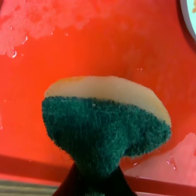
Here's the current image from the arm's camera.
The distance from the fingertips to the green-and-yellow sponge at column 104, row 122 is 0.04 m.
